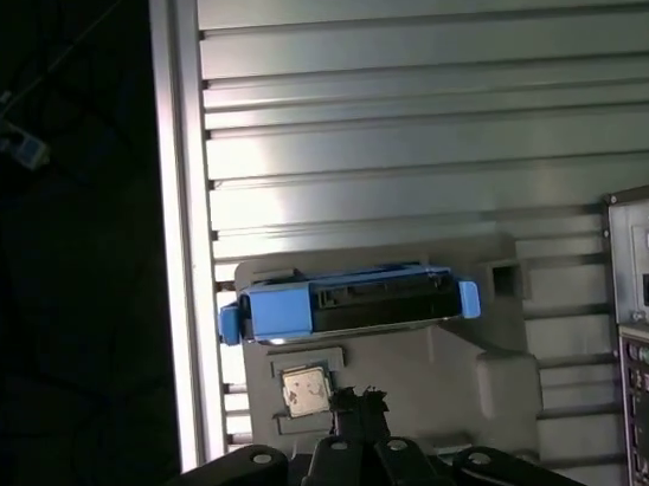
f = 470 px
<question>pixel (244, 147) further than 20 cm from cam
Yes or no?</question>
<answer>Yes.</answer>
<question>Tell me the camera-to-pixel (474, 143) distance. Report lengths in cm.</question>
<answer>Around 36.9 cm.</answer>
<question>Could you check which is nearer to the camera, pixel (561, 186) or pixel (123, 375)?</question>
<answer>That's pixel (561, 186).</answer>
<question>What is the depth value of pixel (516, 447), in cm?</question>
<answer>Estimated at 35.8 cm.</answer>
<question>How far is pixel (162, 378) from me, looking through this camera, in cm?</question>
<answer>Somewhere near 114.0 cm.</answer>
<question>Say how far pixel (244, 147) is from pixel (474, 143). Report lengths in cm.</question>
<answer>approx 18.0 cm</answer>
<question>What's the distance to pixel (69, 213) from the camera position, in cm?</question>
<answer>Roughly 114.4 cm from the viewpoint.</answer>
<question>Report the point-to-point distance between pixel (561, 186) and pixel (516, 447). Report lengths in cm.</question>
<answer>Straight line: 20.7 cm.</answer>
